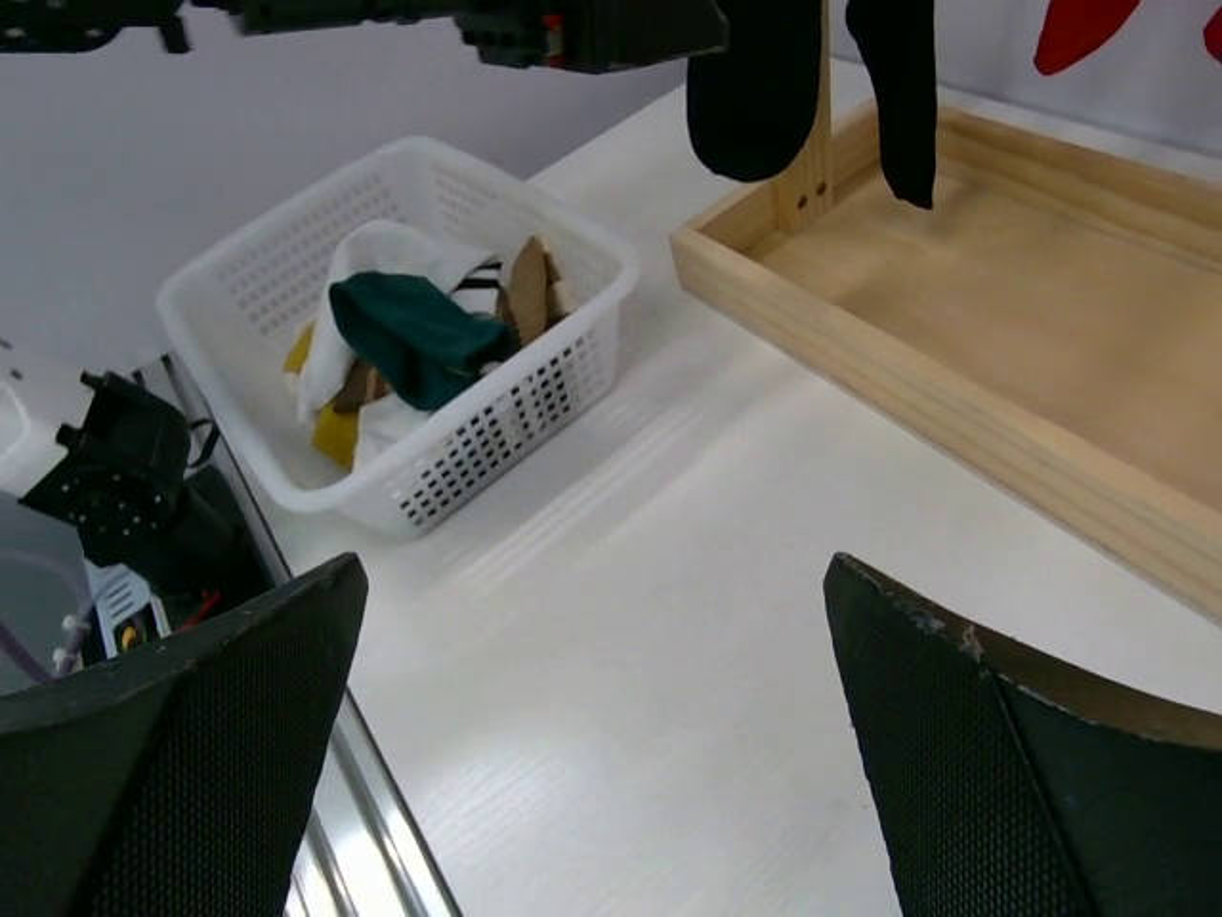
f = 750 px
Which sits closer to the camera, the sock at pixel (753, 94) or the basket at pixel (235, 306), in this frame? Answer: The sock
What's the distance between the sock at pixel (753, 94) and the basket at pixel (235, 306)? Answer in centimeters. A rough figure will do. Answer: 45 cm
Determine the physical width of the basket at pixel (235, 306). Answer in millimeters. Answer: 267 mm
